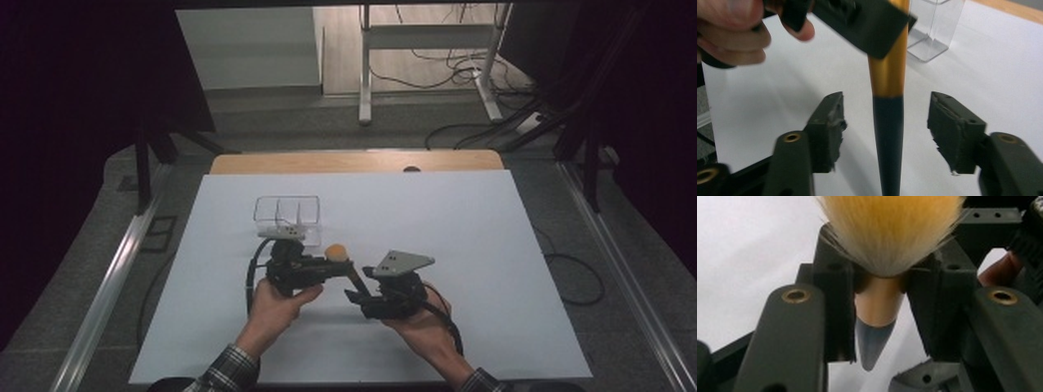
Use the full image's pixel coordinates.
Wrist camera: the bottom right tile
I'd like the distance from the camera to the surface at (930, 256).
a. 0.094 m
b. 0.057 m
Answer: a
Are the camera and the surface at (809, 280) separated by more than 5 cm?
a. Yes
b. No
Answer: a
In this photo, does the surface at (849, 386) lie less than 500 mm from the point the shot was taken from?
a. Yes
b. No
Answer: a
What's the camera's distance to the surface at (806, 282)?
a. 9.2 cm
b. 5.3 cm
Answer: a
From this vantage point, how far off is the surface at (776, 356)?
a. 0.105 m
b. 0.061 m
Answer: b
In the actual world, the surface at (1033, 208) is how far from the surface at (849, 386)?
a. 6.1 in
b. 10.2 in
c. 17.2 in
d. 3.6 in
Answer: a
